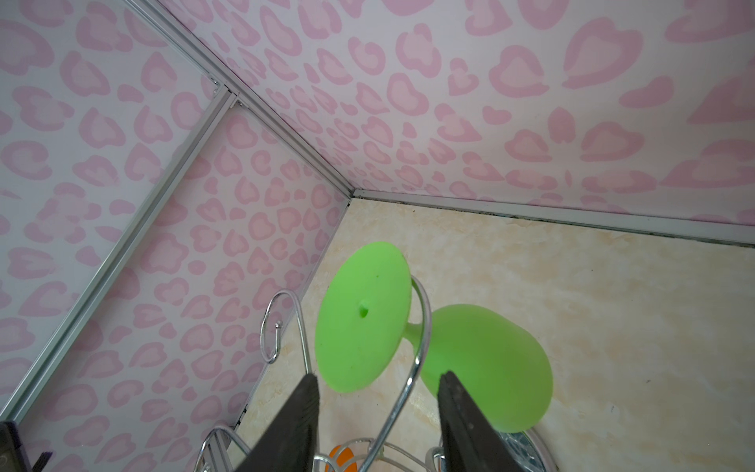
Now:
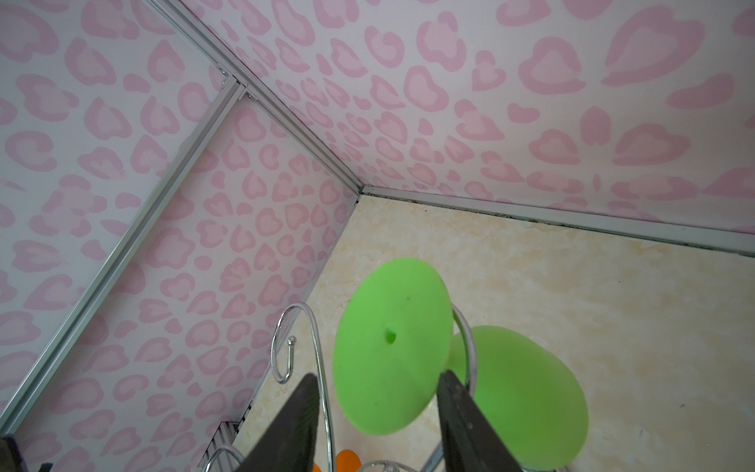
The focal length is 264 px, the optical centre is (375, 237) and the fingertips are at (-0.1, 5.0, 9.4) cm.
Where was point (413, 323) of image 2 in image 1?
[381, 297]
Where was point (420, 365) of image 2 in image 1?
[387, 333]
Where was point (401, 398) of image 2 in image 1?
[373, 360]
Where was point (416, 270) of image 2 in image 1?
[384, 251]
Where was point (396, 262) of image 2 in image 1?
[371, 245]
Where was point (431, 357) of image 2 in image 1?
[395, 324]
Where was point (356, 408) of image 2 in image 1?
[335, 373]
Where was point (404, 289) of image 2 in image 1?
[376, 266]
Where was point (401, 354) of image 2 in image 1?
[372, 326]
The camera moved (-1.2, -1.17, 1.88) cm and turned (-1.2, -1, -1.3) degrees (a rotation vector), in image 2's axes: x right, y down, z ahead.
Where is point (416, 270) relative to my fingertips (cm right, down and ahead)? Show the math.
In image 1: (384, 251)
Lens distortion: small
With the camera's turn undone = (384, 251) rotated by (1.2, 1, 1.3) degrees = (388, 246)
Shift in x = 388 − 416 = -28 px
Pixels from centre = 388 − 375 = 13 px
Depth = (focal length × move right − pixels from centre × move ahead) ÷ shift = (264 × (-1.2) − 13 × 1.88) ÷ (-28) = (-316.8 − 24.44) ÷ (-28) = -341.24 ÷ (-28) = 12.2 cm
Right of the camera = (x − centre x) × depth ÷ focal length = (416 − 375) × 12.2 ÷ 264 = 1.9 cm
Down from the camera = (y − centre y) × depth ÷ focal length = (270 − 237) × 12.2 ÷ 264 = 1.5 cm
From the fingertips = (right, down, depth) − fingertips = (1.9, 1.5, 12.2) − (-0.1, 5.0, 9.4) = (2.0, -3.5, 2.8) cm
Would the fingertips close on that exact spot? no
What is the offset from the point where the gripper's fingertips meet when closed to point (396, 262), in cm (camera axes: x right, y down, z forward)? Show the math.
In image 1: (371, 245)
Lens distortion: small, but non-square pixels can throw off triangulation
Estimated depth ≈ 14.4 cm
Right of the camera = (x − centre x) × depth ÷ focal length = (396 − 375) × 14.4 ÷ 264 = 1.1 cm
Down from the camera = (y − centre y) × depth ÷ focal length = (262 − 237) × 14.4 ÷ 264 = 1.4 cm
From the fingertips = (right, down, depth) − fingertips = (1.1, 1.4, 14.4) − (-0.1, 5.0, 9.4) = (1.2, -3.6, 5.0) cm
Would the fingertips close on that exact spot? no
